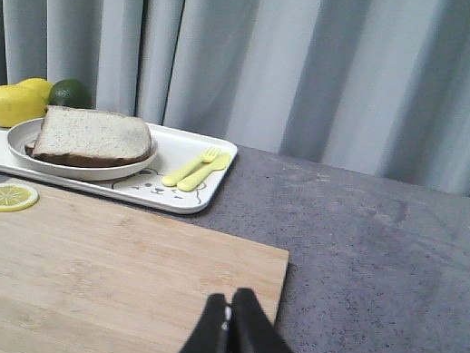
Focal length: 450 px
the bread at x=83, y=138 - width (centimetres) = 13
